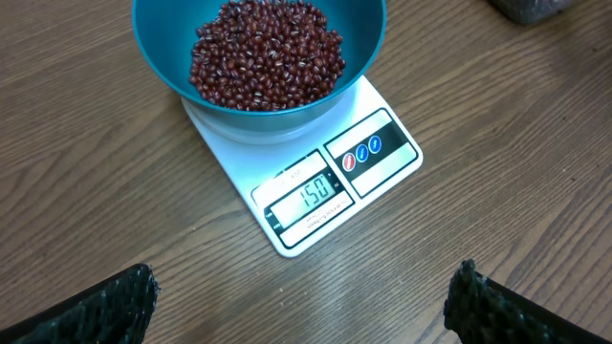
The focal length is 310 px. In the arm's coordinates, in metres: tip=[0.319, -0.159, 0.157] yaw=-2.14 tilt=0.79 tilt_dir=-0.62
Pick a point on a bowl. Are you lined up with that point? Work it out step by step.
Bowl: pixel (166, 19)
Where the gripper would land if lowered straight down: (294, 281)
Error right in the picture ≈ -0.100 m
Error up in the picture ≈ 0.181 m
Picture right, in the arm's axes = (cos(yaw), sin(yaw)) = (cos(-2.14), sin(-2.14)) = (-0.539, -0.842)
Picture up, in the arm's axes = (-sin(yaw), cos(yaw)) = (0.842, -0.539)
Move = error right × picture right + error up × picture up = -0.100 × (-0.539, -0.842) + 0.181 × (0.842, -0.539) = (0.206, -0.013) m
Target = tip + move = (0.319, -0.159) + (0.206, -0.013) = (0.525, -0.172) m
Length of the move = √(0.206² + (-0.013)²) = 0.206 m
Lined up (within 0.02 m)? 0.206 ≥ 0.02, so no
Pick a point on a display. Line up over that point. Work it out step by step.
Display: pixel (311, 195)
Where the gripper would land if lowered straight down: (294, 281)
Error right in the picture ≈ 0.012 m
Error up in the picture ≈ 0.067 m
Picture right, in the arm's axes = (cos(yaw), sin(yaw)) = (cos(-2.14), sin(-2.14)) = (-0.539, -0.842)
Picture up, in the arm's axes = (-sin(yaw), cos(yaw)) = (0.842, -0.539)
Move = error right × picture right + error up × picture up = 0.012 × (-0.539, -0.842) + 0.067 × (0.842, -0.539) = (0.050, -0.046) m
Target = tip + move = (0.319, -0.159) + (0.050, -0.046) = (0.369, -0.205) m
Length of the move = √(0.050² + (-0.046)²) = 0.068 m
Lined up before moving (within 0.02 m)? 0.068 ≥ 0.02, so no
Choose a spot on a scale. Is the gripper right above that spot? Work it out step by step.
Scale: pixel (309, 172)
Where the gripper would land if lowered straight down: (294, 281)
Error right in the picture ≈ 0.009 m
Error up in the picture ≈ 0.086 m
Picture right, in the arm's axes = (cos(yaw), sin(yaw)) = (cos(-2.14), sin(-2.14)) = (-0.539, -0.842)
Picture up, in the arm's axes = (-sin(yaw), cos(yaw)) = (0.842, -0.539)
Move = error right × picture right + error up × picture up = 0.009 × (-0.539, -0.842) + 0.086 × (0.842, -0.539) = (0.068, -0.054) m
Target = tip + move = (0.319, -0.159) + (0.068, -0.054) = (0.387, -0.213) m
Length of the move = √(0.068² + (-0.054)²) = 0.087 m
Lined up (within 0.02 m)? 0.087 ≥ 0.02, so no
